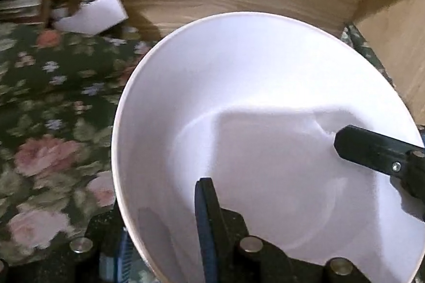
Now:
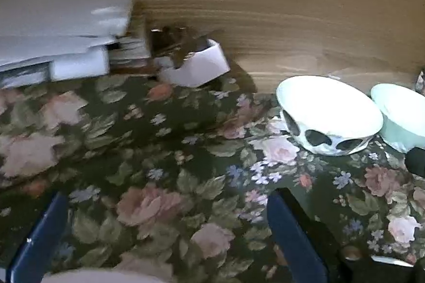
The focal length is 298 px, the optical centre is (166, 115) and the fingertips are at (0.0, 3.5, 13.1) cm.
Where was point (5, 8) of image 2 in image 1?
out of view
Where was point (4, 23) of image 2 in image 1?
out of view
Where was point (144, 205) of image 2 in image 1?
[41, 155]
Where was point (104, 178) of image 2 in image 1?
[5, 131]
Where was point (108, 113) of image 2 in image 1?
[0, 62]
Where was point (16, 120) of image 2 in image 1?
out of view
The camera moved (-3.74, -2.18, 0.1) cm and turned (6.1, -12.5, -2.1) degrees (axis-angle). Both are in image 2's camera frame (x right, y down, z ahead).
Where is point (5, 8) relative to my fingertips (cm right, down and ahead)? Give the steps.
In image 1: out of view, so can't triangulate
Estimated depth: about 24.7 cm
Right of the camera: about -15.7 cm
Down from the camera: about -10.4 cm
From the fingertips = (right, down, depth) - fingertips = (-15.7, -10.4, 24.7) - (0.0, 3.5, 13.1) = (-15.7, -13.9, 11.6) cm
Between the fingers? no
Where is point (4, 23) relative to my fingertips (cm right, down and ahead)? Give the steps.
In image 1: out of view, so can't triangulate
Estimated depth: about 22.2 cm
Right of the camera: about -14.1 cm
Down from the camera: about -8.0 cm
From the fingertips = (right, down, depth) - fingertips = (-14.1, -8.0, 22.2) - (0.0, 3.5, 13.1) = (-14.1, -11.5, 9.1) cm
Between the fingers? no
